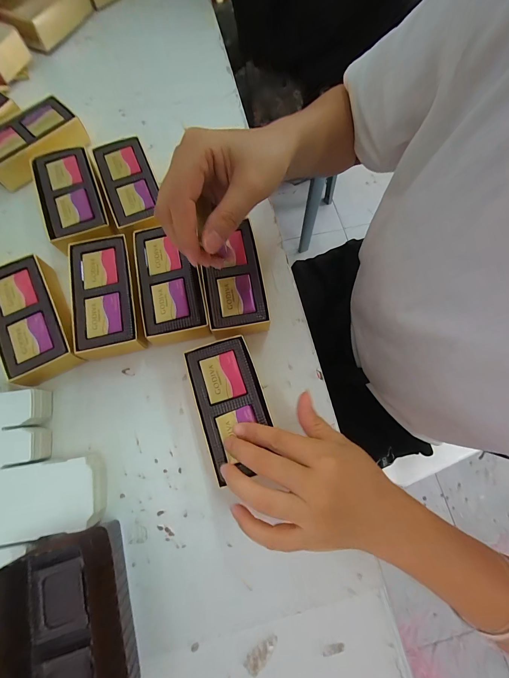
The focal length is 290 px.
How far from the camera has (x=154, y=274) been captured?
0.898 ft

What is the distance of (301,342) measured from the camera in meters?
0.29

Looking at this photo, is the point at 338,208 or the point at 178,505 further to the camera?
the point at 338,208

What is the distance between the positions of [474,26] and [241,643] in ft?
1.42

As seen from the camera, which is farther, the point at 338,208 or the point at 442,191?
the point at 338,208

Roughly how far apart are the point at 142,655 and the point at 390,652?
18.6 centimetres

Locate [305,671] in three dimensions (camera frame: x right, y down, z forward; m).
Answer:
(0.038, 0.245, 0.211)

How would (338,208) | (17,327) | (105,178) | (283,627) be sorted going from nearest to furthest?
(283,627), (17,327), (105,178), (338,208)

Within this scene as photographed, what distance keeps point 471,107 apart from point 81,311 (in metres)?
0.33

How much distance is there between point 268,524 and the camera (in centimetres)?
18.9

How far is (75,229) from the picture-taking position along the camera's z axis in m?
0.28

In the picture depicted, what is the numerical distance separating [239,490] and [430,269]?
0.718 ft

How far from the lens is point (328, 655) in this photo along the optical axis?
21.5 centimetres

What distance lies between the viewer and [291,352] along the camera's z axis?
284 mm

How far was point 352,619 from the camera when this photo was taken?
221 mm

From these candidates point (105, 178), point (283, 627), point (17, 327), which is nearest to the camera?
point (283, 627)

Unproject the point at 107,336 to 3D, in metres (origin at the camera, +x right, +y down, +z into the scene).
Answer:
(-0.130, -0.003, 0.254)

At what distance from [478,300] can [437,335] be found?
1.51 inches

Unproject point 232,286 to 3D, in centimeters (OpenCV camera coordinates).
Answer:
(-2.1, -5.0, 26.9)

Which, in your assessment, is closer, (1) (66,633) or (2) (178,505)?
(1) (66,633)

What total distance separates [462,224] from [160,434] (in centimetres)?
29.0

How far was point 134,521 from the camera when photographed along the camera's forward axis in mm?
238

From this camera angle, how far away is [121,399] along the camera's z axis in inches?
10.48
